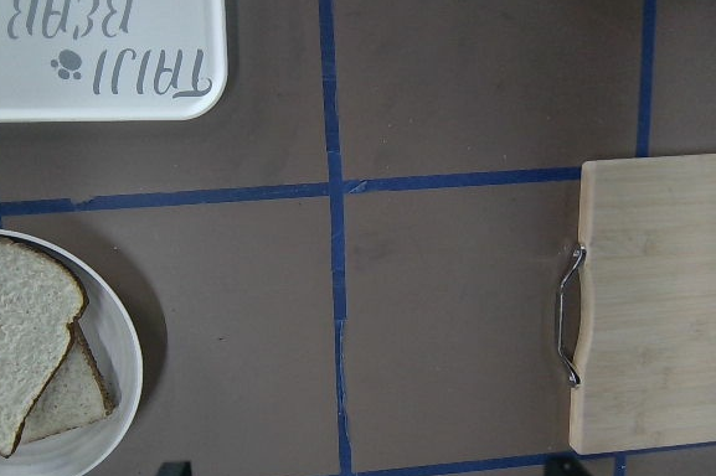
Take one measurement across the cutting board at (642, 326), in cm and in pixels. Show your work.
True size ≈ 23.7 cm
Opposite edges: (642, 159), (642, 448)
Size in pixels = 448 - 159 = 289 px
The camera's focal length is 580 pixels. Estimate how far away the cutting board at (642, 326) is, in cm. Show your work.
Distance = focal length · true size / size in pixels = 580 · 23.7 / 289 = 47.6 cm
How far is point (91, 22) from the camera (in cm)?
38.8
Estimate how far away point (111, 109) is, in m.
0.400
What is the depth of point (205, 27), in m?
0.395
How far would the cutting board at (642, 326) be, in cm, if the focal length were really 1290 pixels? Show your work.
Distance = focal length · true size / size in pixels = 1290 · 23.7 / 289 = 105.8 cm
